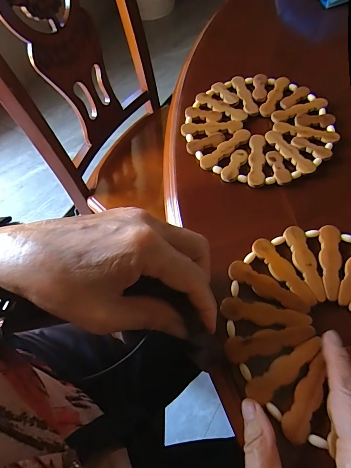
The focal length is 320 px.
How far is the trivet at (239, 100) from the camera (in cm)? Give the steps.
Endpoints: (181, 133), (338, 133)
Actual size ≈ 17.5 cm
Size in pixels = 338 - 181 = 157 px
Distance = focal length * actual size / size in pixels = 320 * 17.5 / 157 = 35.7 cm
